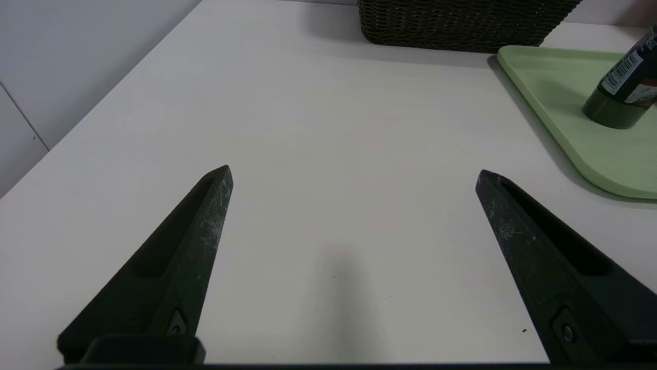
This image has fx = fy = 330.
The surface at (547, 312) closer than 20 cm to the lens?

Yes.

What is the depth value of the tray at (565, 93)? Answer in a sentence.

The camera is separated from the tray at (565, 93) by 36.8 cm.

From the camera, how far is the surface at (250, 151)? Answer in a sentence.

From the lens, the surface at (250, 151) is about 27.1 cm away.

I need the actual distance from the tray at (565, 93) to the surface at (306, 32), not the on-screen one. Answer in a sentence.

The actual distance between the tray at (565, 93) and the surface at (306, 32) is close to 32.8 cm.

